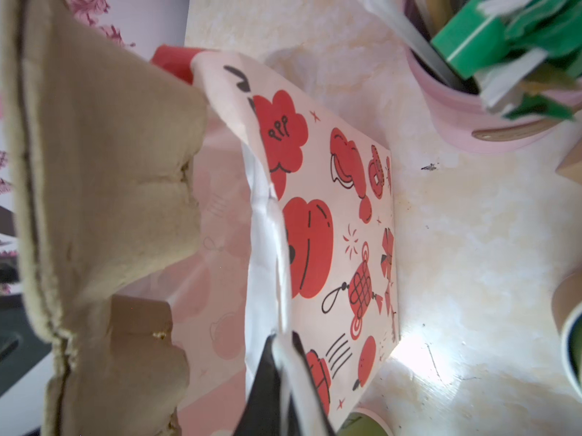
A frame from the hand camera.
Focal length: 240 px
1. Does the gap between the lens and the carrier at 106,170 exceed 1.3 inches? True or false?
true
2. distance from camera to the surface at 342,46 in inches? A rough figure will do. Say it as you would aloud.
twelve inches
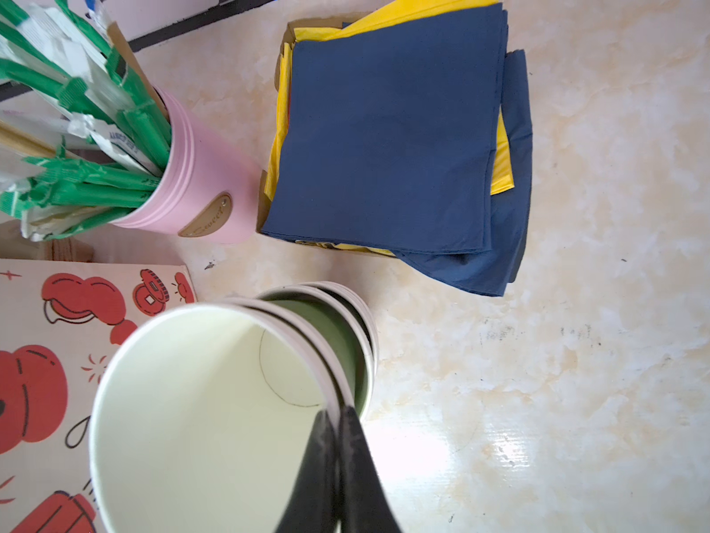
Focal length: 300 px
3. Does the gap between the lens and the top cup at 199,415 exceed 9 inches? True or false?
false
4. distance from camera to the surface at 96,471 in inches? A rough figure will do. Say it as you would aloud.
four inches
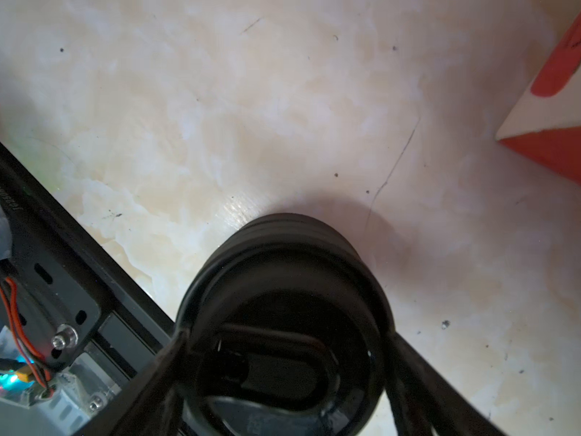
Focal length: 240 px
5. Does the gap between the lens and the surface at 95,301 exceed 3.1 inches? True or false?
true
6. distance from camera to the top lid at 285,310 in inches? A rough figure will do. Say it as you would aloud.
three inches
